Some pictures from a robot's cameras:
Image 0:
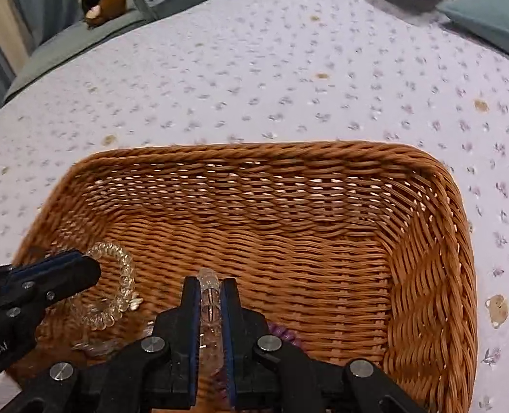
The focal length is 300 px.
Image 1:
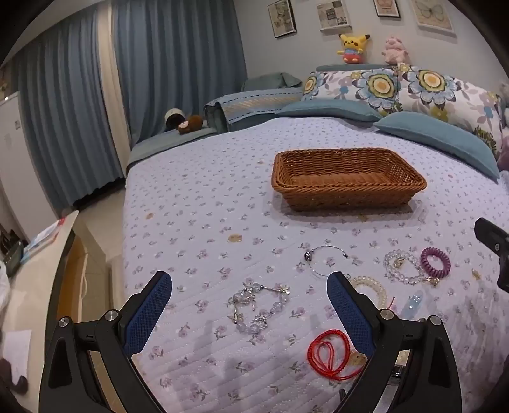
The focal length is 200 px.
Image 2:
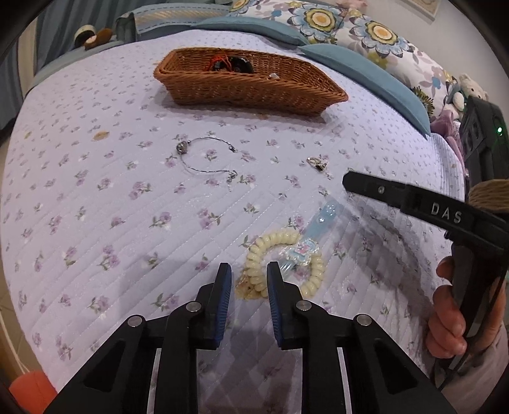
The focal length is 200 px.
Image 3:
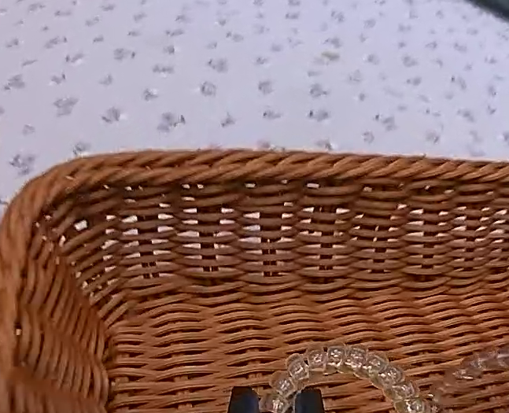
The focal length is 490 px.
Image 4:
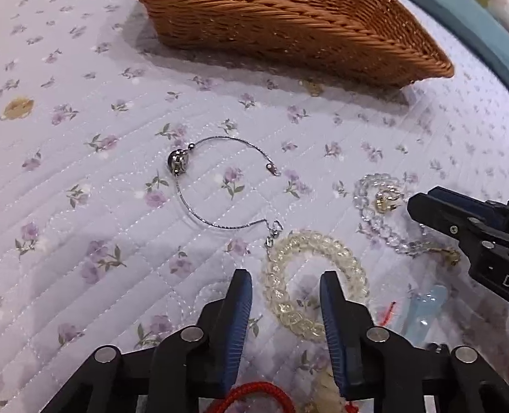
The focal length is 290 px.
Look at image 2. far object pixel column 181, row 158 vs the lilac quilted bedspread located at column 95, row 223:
pixel column 181, row 158
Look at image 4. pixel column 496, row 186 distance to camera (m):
0.236
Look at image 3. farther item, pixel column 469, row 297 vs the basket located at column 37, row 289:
pixel column 469, row 297
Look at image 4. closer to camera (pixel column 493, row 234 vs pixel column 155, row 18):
pixel column 493, row 234
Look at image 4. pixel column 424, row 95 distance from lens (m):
0.280
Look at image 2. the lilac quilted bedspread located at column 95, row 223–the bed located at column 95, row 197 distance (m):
0.026
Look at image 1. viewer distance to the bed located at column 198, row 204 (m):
0.398
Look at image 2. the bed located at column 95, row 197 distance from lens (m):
0.127
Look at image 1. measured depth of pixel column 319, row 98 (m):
1.047
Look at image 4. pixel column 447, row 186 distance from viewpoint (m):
0.207
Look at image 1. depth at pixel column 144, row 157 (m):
1.114
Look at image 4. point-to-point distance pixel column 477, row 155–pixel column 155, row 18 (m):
0.336
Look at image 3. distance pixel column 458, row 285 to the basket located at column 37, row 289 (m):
0.182
